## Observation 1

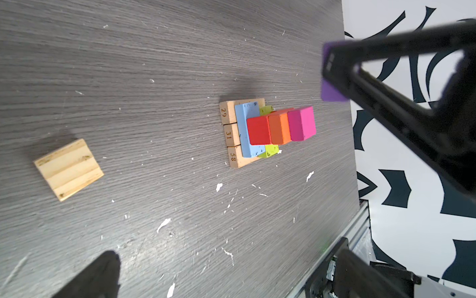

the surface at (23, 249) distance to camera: 5 inches
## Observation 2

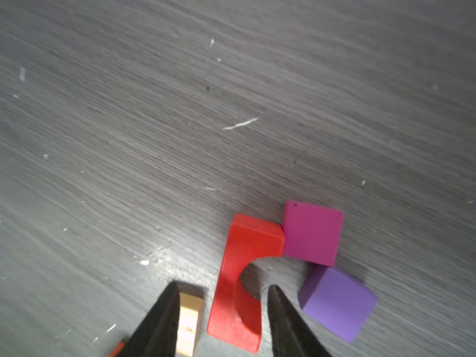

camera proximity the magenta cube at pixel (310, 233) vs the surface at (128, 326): the magenta cube at pixel (310, 233)
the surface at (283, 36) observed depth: 5 inches
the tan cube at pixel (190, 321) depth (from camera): 5 inches
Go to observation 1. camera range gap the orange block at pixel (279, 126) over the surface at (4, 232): 4 inches
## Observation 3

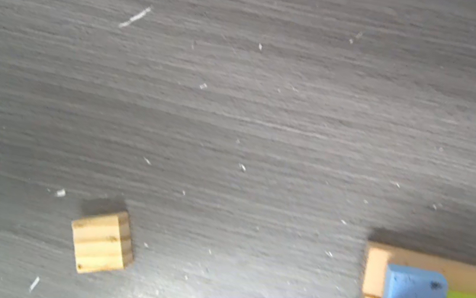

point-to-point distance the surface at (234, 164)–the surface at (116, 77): 4 inches
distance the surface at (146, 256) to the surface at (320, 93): 6 inches
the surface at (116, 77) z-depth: 10 inches
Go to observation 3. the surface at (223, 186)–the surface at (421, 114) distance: 5 inches
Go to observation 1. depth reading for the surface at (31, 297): 6 inches
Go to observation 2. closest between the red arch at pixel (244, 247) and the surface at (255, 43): the red arch at pixel (244, 247)
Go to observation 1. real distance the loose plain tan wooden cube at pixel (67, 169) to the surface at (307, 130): 8 inches
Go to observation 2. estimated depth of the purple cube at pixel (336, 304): 5 inches
